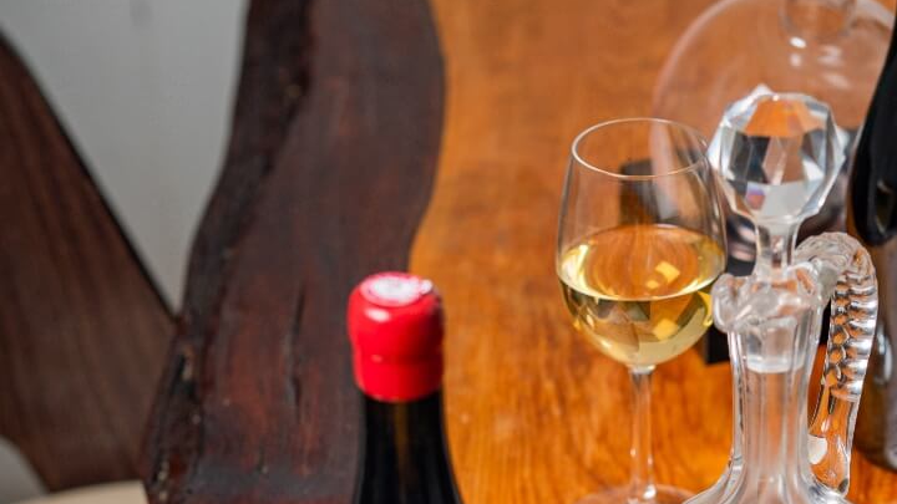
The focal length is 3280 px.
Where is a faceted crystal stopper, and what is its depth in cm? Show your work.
Position in the image: (775, 158)
Endpoints: (771, 237), (781, 93)
Apparent size = sqrt((781 - 771)^2 + (237 - 93)^2) = 144 px
Physical size: about 7.0 cm
Distance = focal length * physical size / apparent size = 3280 * 7.0 / 144 = 159.4 cm
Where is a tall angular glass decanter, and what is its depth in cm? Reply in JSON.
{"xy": [769, 471], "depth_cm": 132.1}
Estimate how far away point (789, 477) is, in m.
1.325
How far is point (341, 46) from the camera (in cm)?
209.5
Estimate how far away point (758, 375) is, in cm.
128.7
